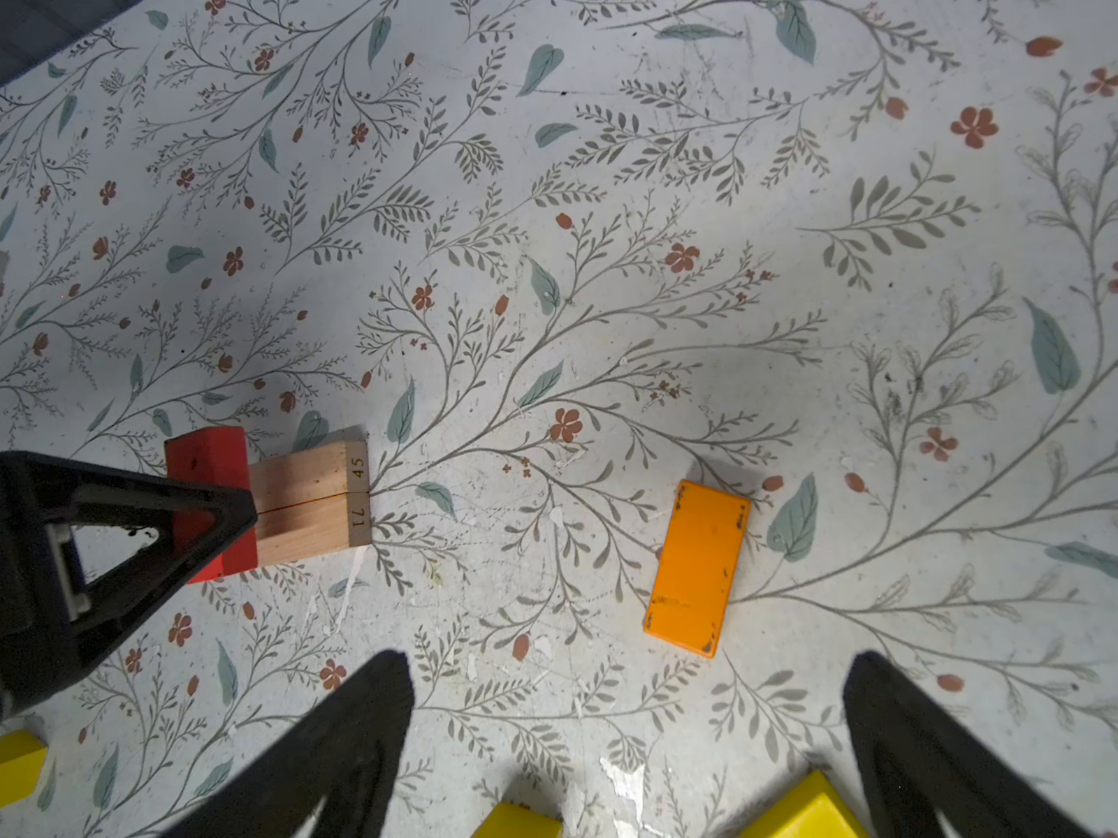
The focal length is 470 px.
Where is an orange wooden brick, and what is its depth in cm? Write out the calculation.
Location: (706, 531)
Edges: (660, 560), (733, 578)
Size in pixels = sqrt((733 - 660)^2 + (578 - 560)^2) = 75 px
Physical size ≈ 2.8 cm
Distance from the camera = focal length * physical size / size in pixels = 470 * 2.8 / 75 = 17.5 cm
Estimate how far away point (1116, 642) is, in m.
0.157
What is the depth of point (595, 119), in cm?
24.0
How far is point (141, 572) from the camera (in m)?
0.184
